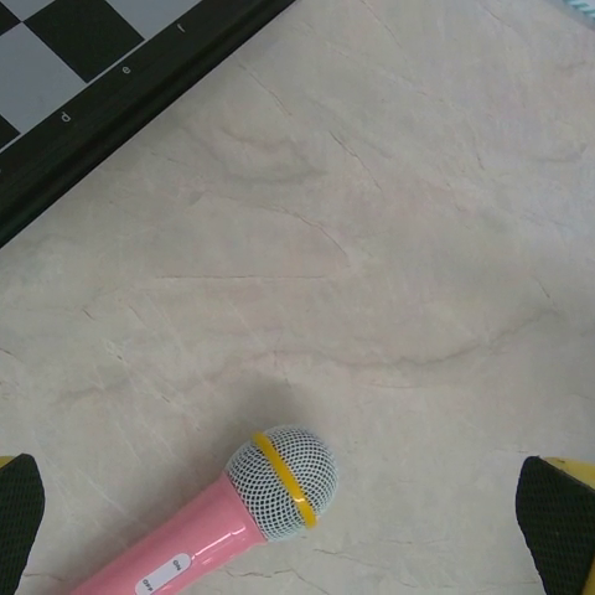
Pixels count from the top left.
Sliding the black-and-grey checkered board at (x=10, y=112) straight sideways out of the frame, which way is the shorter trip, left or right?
Left
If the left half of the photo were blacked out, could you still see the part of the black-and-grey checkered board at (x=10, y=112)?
No
